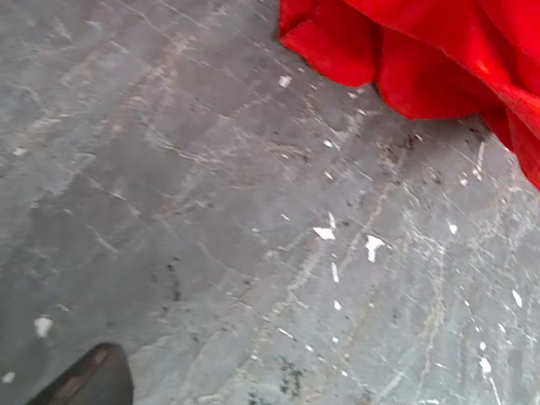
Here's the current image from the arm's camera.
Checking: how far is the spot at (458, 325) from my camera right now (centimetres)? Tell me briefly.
The depth is 24 cm.
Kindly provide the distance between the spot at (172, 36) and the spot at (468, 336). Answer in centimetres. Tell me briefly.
Roughly 20 cm in a straight line.
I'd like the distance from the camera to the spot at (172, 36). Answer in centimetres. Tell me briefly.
That's 26 cm.
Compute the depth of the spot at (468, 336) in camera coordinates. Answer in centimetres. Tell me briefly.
Close to 24 cm.
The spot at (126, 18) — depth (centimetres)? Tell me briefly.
I'd estimate 25 cm.
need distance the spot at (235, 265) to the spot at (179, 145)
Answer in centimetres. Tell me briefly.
6 cm or so.
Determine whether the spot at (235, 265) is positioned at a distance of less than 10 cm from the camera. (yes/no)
no
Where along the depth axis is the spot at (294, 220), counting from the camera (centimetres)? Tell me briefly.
Close to 24 cm.
